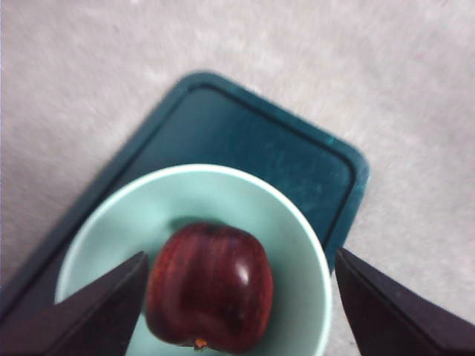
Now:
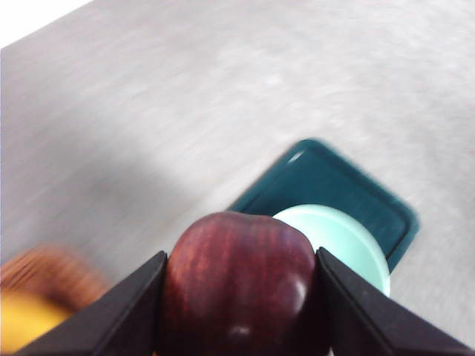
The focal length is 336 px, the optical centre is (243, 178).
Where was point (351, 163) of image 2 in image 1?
[261, 98]
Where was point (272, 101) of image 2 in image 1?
[133, 27]
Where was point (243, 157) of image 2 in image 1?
[93, 117]
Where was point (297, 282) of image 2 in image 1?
moved
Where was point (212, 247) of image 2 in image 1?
moved
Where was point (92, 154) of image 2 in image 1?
out of view
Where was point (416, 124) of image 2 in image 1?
[343, 33]
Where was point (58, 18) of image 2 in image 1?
out of view
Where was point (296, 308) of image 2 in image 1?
moved
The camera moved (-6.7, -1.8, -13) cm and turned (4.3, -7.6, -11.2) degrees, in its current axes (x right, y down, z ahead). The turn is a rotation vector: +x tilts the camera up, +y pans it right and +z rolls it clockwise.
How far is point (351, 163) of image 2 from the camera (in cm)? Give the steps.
Same point in image 1: (261, 98)
Lens distortion: small
With the camera's turn undone = (261, 98) rotated by (-4.3, 7.6, 11.2) degrees = (318, 132)
Shift in x = 318 - 351 = -33 px
Pixels from centre = 318 - 243 = 75 px
Depth = (focal length * move right - pixels from centre * move ahead) / shift = (336 * (-6.7) - 75 * (-13)) / (-33) = (-2251.2 - (-975)) / (-33) = -1276.2 / (-33) = 38.7 cm
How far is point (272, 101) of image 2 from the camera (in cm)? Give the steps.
Same point in image 1: (133, 27)
Lens distortion: small
With the camera's turn undone = (133, 27) rotated by (-4.3, 7.6, 11.2) degrees = (210, 47)
Shift in x = 210 - 272 = -62 px
Pixels from centre = 210 - 243 = -33 px
Depth = (focal length * move right - pixels from centre * move ahead) / shift = (336 * (-6.7) - (-33) * (-13)) / (-62) = (-2251.2 - 429) / (-62) = -2680.2 / (-62) = 43.2 cm
